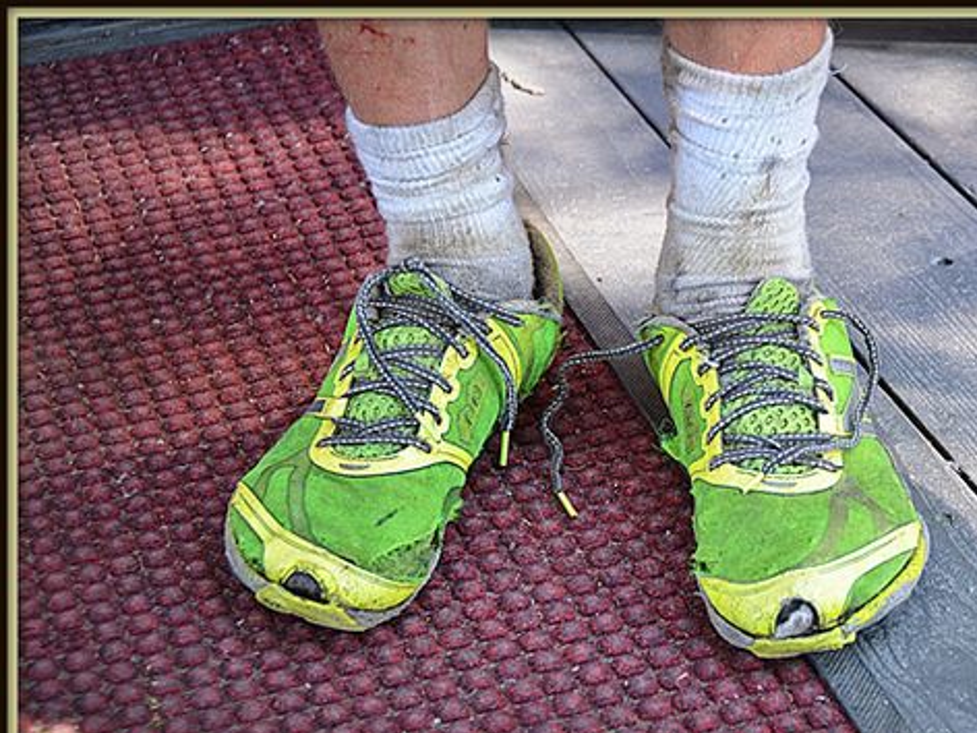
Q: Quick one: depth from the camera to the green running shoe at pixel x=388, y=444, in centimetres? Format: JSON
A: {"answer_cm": 125.0}
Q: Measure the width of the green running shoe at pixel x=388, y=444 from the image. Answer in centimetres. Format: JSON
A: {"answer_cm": 9.3}
